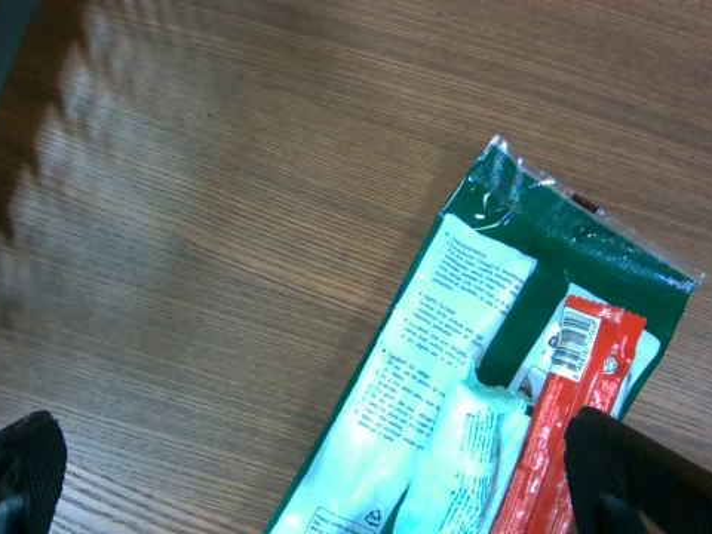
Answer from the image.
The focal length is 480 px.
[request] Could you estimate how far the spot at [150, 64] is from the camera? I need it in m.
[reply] ~0.256 m.
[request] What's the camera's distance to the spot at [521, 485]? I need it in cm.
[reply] ~21.4 cm.
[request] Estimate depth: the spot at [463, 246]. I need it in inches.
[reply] ~9.8 in.
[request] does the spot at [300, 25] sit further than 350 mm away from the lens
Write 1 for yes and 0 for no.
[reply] 0
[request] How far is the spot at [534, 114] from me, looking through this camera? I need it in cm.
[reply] ~27.5 cm.
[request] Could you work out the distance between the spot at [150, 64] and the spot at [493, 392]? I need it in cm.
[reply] ~24.5 cm.
